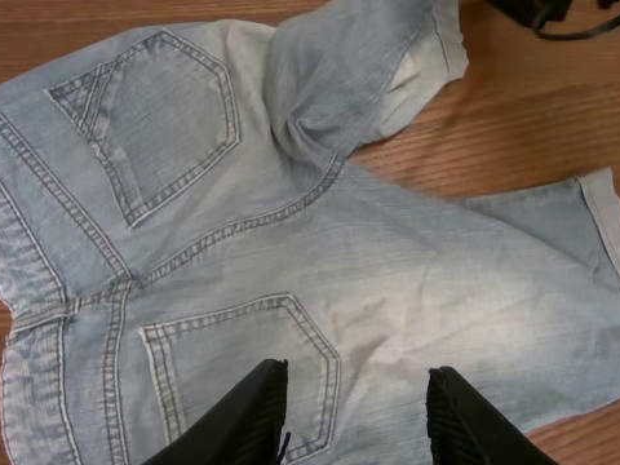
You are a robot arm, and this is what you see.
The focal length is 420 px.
- Would the centre of the photo get closer to the stitched back pocket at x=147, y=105 if the stitched back pocket were nudged slightly leftward?
- No.
- To put the stitched back pocket at the image centre by turning the camera, should the camera turn left or right?
- Left.
